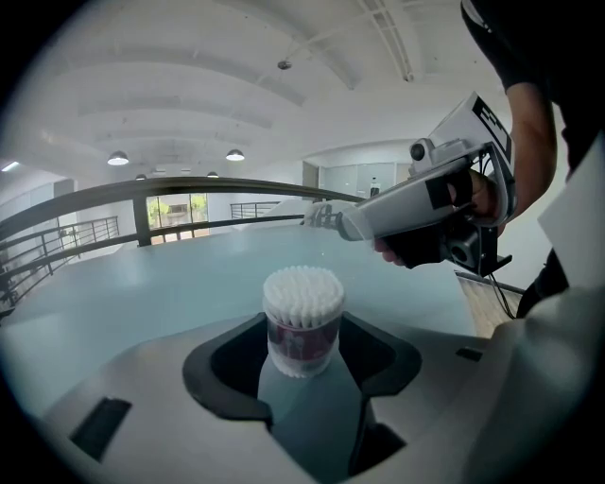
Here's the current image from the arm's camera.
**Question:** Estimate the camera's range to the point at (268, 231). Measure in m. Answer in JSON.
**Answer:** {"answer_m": 0.73}

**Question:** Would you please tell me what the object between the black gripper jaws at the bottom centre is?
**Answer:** It is a clear round container filled with white cotton swabs.

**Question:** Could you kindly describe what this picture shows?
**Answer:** A fisheye view shows a container of cotton swabs between black gripper jaws over a pale table, with a person on the right holding a white and black handheld device.

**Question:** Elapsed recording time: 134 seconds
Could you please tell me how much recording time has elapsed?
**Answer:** The elapsed recording time is 134 seconds.

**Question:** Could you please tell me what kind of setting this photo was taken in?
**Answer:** Indoors, in a white-walled room with railings

